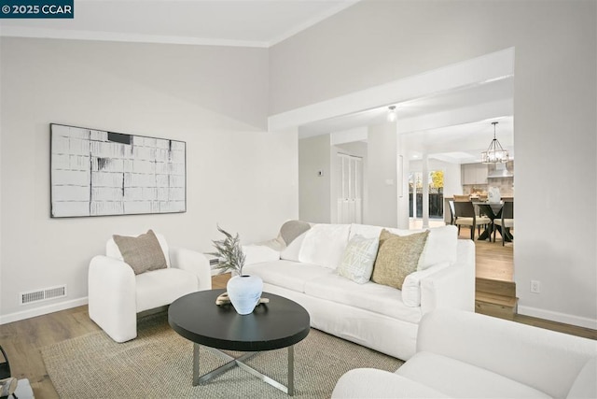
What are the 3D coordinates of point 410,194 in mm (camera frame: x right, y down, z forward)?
(4042, -168, 12164)

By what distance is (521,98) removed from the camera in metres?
3.06

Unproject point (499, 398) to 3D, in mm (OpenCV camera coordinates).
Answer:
(659, 651, 1108)

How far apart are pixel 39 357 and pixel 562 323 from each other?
406cm

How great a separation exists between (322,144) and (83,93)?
5440 mm

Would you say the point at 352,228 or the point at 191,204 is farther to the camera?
the point at 191,204

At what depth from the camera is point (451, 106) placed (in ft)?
19.3

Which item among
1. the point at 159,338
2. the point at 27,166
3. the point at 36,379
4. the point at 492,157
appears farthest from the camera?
the point at 492,157

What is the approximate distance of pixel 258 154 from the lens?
17.3 feet

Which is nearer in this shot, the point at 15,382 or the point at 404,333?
the point at 15,382

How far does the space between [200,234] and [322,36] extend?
3.16 metres

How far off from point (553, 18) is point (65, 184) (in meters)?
4.74

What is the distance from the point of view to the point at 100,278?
2725 mm

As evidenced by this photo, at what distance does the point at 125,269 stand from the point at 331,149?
6102mm

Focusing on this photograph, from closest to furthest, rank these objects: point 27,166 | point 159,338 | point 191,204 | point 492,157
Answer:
point 159,338
point 27,166
point 191,204
point 492,157

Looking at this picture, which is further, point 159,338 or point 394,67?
point 394,67

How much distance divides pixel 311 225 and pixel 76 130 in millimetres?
2623

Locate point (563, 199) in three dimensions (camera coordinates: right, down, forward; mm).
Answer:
(2252, 0, 2871)

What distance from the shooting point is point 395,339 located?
7.20 ft

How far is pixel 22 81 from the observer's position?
125 inches

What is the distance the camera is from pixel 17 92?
314 centimetres

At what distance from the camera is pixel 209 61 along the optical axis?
4.66 m

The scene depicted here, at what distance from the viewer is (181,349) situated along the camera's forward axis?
2.45 m
